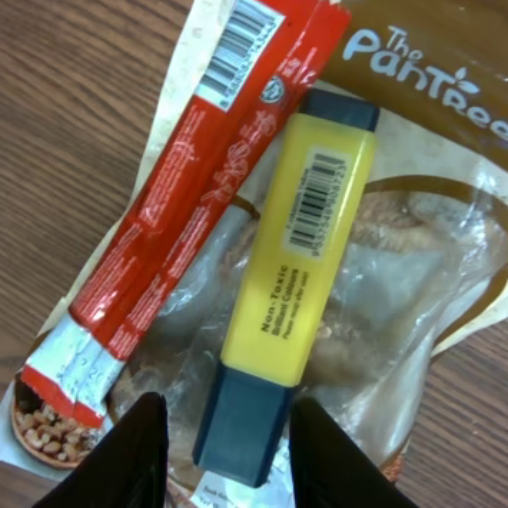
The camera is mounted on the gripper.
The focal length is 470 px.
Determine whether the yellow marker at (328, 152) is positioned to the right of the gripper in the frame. yes
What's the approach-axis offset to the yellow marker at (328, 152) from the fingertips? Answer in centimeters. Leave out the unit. 5.1
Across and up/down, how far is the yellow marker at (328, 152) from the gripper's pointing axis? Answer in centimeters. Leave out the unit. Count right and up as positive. 2.5, 4.3
